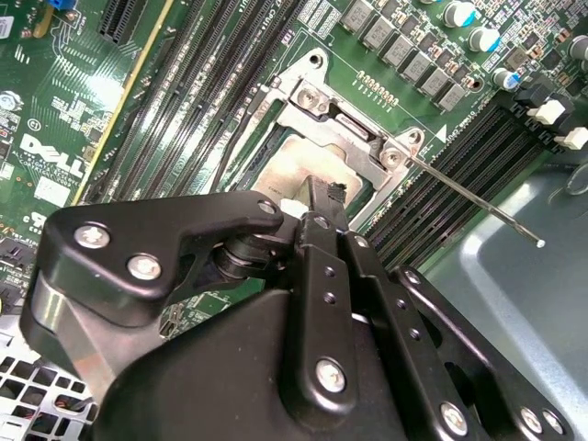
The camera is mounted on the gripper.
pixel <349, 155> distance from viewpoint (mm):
159
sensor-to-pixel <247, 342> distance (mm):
70
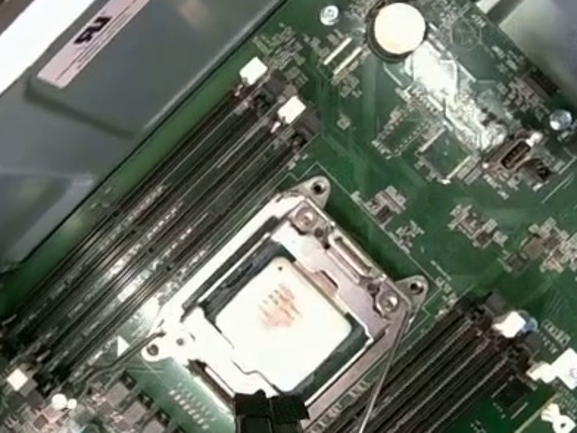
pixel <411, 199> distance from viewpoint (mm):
239
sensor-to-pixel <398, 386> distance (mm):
239
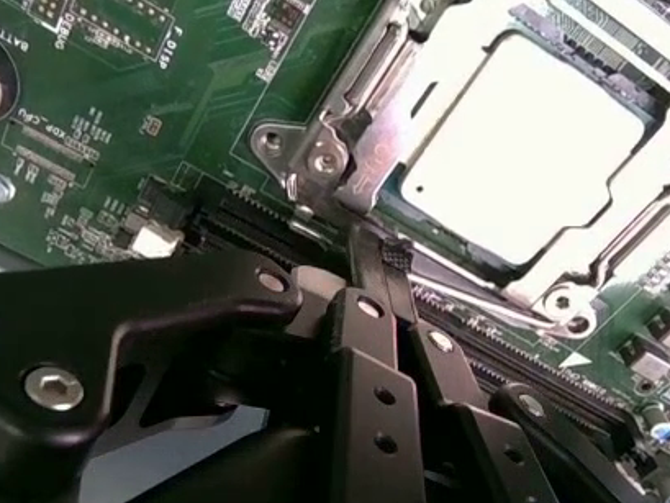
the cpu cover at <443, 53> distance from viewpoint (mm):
135
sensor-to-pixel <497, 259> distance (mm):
160
